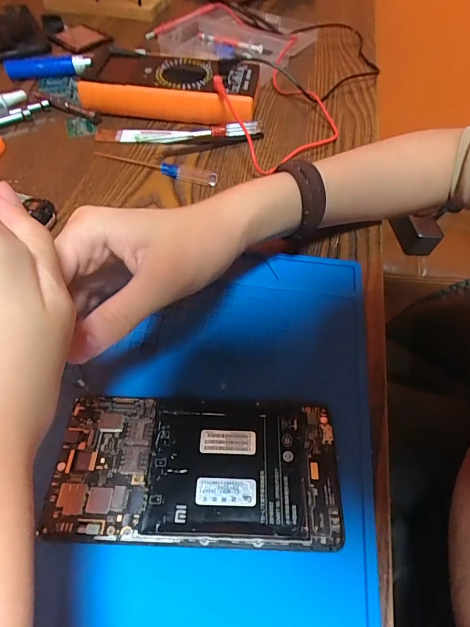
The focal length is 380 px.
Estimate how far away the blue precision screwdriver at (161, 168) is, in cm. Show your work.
Edges: (95, 153), (217, 181)
Physical size across the line of sight ≈ 11.6 cm
Size in pixels = √((217 - 95)² + (181 - 153)²) = 125 px
Distance from the camera = focal length · physical size / size in pixels = 380 · 11.6 / 125 = 35.3 cm
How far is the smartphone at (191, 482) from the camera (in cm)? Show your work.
Edges: (54, 469), (339, 478)
Physical size across the line of sight ≈ 15.1 cm
Size in pixels = √((339 - 54)² + (478 - 469)²) = 285 px
Distance from the camera = focal length · physical size / size in pixels = 380 · 15.1 / 285 = 20.1 cm
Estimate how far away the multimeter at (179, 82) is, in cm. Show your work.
Edges: (77, 82), (256, 96)
Physical size across the line of sight ≈ 19.1 cm
Size in pixels = √((256 - 77)² + (96 - 82)²) = 180 px
Distance from the camera = focal length · physical size / size in pixels = 380 · 19.1 / 180 = 40.3 cm
